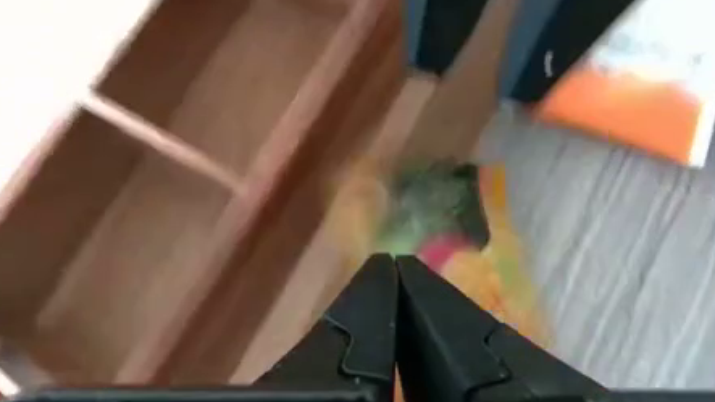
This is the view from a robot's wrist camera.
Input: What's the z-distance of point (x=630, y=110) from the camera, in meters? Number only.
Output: 0.176
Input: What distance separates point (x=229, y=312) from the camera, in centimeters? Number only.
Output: 15.5
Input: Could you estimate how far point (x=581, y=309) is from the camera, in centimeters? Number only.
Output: 16.1
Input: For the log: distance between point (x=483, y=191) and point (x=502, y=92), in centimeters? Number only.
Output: 7.5
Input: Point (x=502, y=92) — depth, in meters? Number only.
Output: 0.098
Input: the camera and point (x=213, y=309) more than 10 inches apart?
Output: nope
